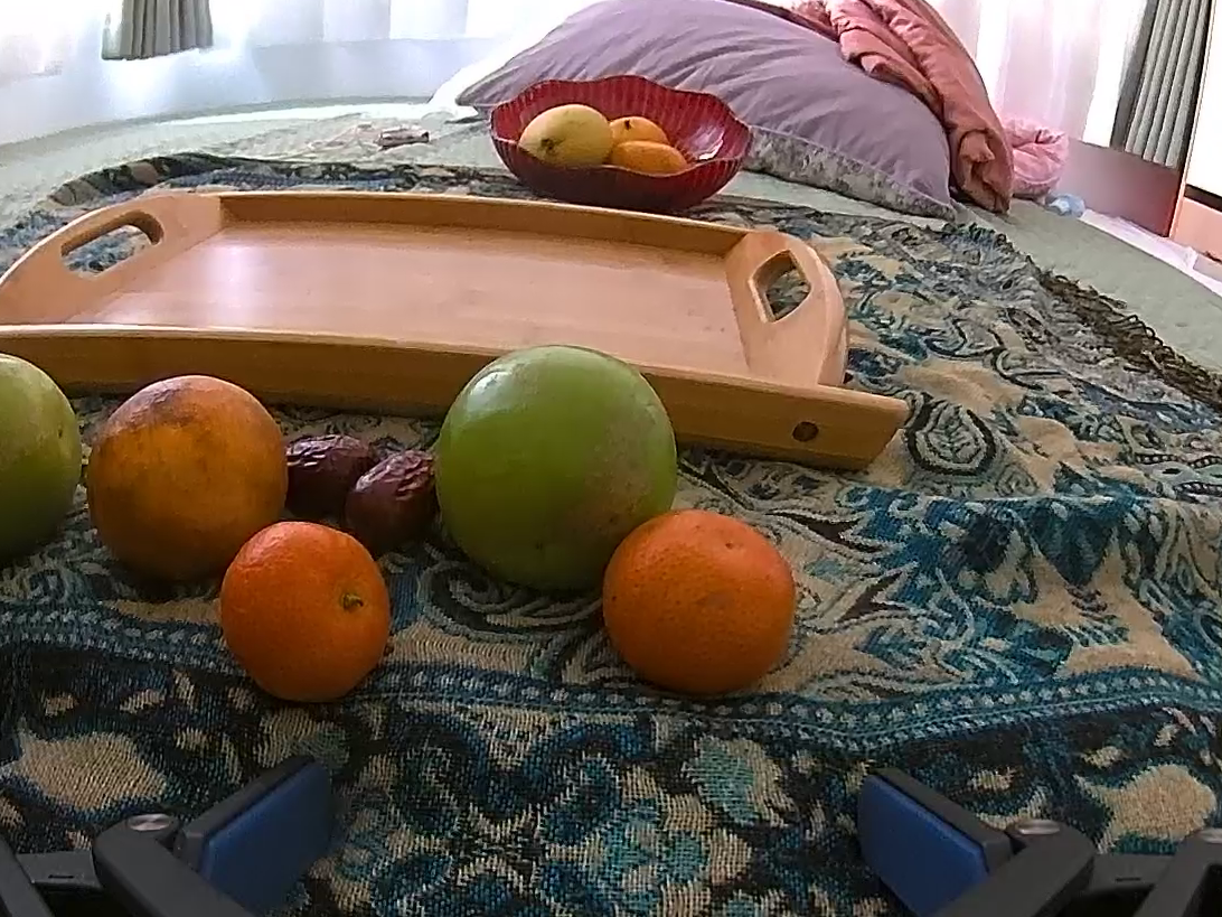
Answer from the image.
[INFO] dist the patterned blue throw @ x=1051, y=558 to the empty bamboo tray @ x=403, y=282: 11.5 inches
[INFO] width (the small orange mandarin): 1.6 inches
